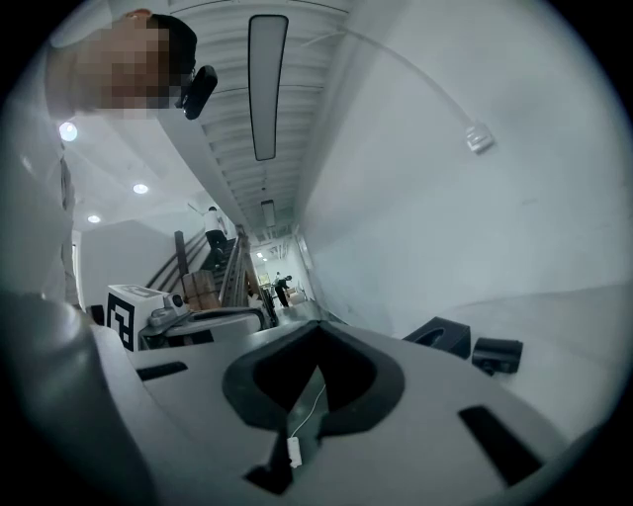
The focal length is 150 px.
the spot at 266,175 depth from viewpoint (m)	2.08
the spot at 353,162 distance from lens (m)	1.02
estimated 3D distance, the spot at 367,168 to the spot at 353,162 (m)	0.17
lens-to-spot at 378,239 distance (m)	1.05
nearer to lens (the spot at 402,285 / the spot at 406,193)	spot at 406,193
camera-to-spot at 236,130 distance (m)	1.17
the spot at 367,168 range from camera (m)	0.91
